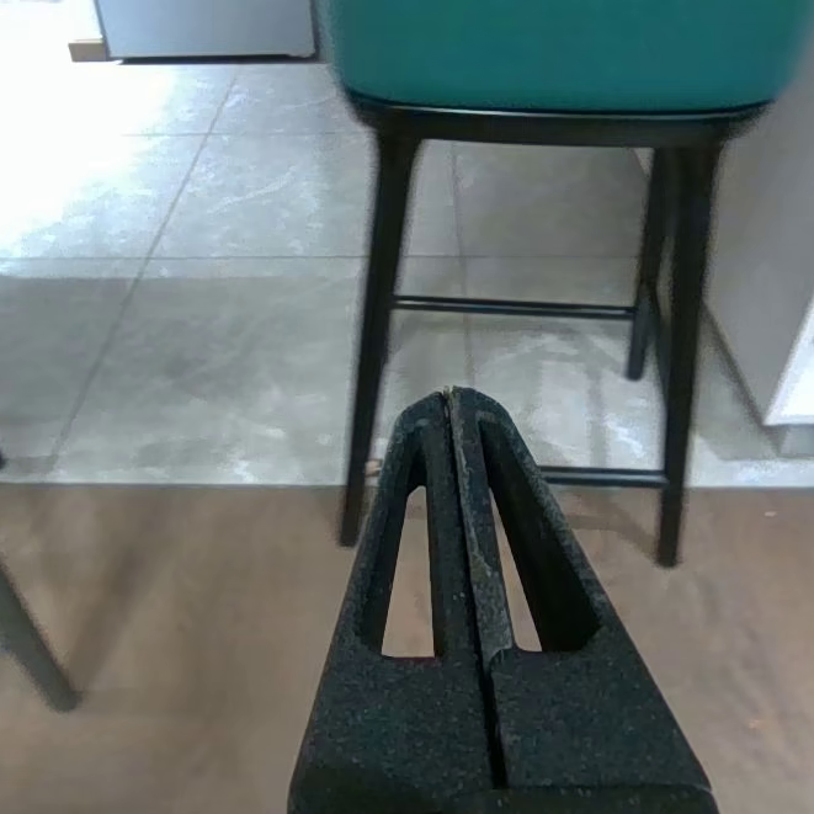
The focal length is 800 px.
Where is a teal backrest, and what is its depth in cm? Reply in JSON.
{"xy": [633, 57], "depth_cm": 55.6}
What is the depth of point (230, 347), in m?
1.283
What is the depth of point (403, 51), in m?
0.577
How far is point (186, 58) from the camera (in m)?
2.290
